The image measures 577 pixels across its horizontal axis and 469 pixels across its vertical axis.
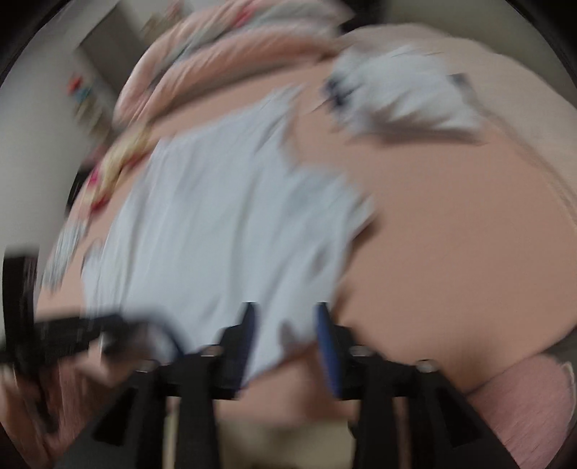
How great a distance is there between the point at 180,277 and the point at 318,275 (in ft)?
0.470

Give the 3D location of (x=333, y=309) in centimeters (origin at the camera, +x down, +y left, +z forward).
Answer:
(4.5, -3.3, 15.6)

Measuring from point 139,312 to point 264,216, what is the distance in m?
0.185

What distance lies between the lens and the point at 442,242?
0.489 ft

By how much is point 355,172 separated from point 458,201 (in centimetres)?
10.9

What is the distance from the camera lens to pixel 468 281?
127mm

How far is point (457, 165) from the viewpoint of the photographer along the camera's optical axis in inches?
6.91

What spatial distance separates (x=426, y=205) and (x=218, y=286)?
0.667 feet

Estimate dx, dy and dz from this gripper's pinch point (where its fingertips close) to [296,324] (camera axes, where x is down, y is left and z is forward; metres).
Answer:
(0.020, -0.005, 0.029)

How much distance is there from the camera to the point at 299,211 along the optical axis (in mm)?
208

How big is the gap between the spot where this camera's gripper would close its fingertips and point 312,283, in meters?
0.046

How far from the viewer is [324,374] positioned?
0.135m

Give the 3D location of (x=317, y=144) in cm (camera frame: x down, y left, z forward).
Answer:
(-12.7, -3.6, 25.2)

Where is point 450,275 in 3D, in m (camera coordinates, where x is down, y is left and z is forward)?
(0.021, -0.124, 0.136)

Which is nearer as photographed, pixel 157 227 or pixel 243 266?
pixel 243 266

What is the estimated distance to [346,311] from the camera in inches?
5.99

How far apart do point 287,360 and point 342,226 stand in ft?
0.385

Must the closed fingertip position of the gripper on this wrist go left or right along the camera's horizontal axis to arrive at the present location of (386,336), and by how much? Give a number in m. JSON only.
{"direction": "right", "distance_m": 0.067}

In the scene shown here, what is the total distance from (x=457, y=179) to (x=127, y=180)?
64.8 centimetres

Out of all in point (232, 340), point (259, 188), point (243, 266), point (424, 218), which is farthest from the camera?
point (259, 188)

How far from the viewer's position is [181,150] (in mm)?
385

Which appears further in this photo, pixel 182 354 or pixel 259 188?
pixel 259 188

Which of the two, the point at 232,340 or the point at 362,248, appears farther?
the point at 362,248

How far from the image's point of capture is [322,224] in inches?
7.63

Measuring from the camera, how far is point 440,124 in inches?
7.23

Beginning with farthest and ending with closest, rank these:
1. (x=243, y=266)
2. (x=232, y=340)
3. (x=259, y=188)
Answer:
(x=259, y=188) > (x=243, y=266) > (x=232, y=340)

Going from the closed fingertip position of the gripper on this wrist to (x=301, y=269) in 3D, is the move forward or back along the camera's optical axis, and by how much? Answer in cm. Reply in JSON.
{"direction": "forward", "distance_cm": 5.0}
